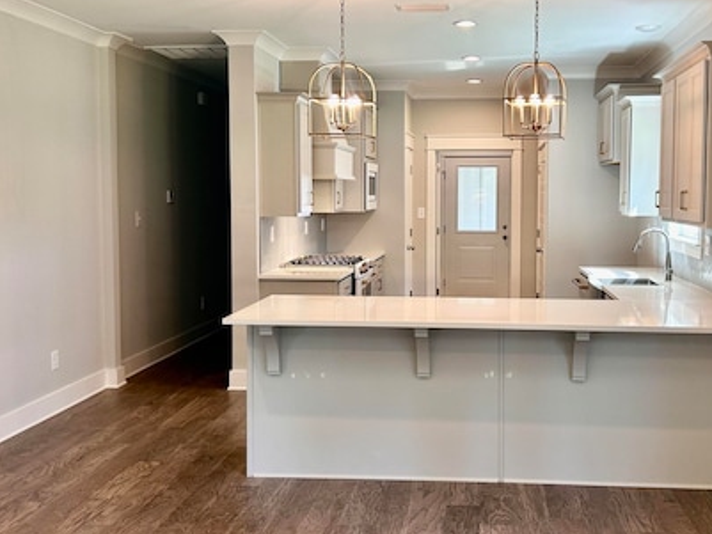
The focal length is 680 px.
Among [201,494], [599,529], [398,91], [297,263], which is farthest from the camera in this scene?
[398,91]

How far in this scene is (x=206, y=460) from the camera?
3.79m

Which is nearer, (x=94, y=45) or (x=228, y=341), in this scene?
(x=94, y=45)

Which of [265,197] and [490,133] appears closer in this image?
[265,197]

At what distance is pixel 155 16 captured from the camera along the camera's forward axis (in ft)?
14.3

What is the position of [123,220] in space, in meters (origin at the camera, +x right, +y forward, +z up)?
(-1.76, 5.38, 0.36)

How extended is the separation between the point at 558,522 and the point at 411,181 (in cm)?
483

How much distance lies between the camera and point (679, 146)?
3472 mm

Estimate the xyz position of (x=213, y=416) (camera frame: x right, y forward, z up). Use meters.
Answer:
(-0.90, 4.56, -0.96)

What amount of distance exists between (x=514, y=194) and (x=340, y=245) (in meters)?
2.08

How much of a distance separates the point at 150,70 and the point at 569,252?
13.2 feet

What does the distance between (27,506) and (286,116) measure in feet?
9.53

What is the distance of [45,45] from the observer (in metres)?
4.48

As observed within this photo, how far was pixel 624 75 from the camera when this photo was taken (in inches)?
235

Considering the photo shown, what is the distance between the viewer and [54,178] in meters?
4.62

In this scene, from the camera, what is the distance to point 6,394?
4.26 m

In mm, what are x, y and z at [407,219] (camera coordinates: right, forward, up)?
(539, 6969, 497)

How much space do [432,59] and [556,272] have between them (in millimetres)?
2324

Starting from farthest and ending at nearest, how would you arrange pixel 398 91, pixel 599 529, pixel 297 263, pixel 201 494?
pixel 398 91 → pixel 297 263 → pixel 201 494 → pixel 599 529

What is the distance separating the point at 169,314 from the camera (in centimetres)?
627

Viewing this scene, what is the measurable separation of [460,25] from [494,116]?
317 cm

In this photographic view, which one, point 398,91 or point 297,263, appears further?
point 398,91

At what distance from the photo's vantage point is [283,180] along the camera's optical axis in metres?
5.04
